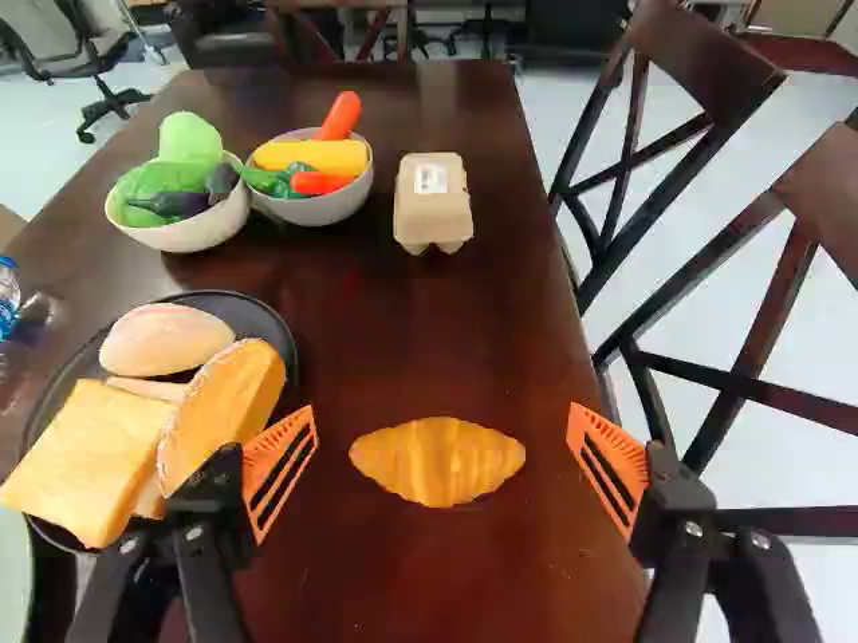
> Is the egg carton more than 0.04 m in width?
yes
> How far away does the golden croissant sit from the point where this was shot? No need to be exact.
0.24 m
